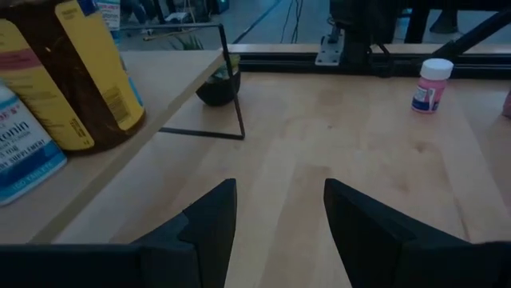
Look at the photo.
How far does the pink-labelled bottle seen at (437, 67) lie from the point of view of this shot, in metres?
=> 0.373 metres
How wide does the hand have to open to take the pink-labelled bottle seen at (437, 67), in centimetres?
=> 3.7 centimetres
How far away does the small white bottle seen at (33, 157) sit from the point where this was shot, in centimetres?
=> 16.4 centimetres
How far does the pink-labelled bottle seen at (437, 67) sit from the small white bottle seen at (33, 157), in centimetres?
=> 47.2 centimetres
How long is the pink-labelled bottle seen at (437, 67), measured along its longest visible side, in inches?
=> 3.3 inches
